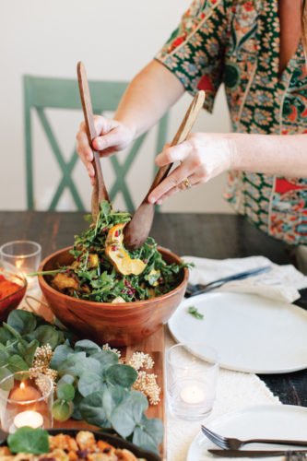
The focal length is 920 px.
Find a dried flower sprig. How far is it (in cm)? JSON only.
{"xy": [145, 377], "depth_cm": 137.4}
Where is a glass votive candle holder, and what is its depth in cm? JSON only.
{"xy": [191, 381], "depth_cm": 139.0}
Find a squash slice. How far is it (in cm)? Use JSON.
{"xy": [122, 253], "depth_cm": 148.6}
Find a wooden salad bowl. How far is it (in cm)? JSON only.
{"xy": [111, 313], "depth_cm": 141.1}
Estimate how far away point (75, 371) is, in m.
1.31
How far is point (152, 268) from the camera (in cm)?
152.9
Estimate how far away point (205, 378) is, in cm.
137.2
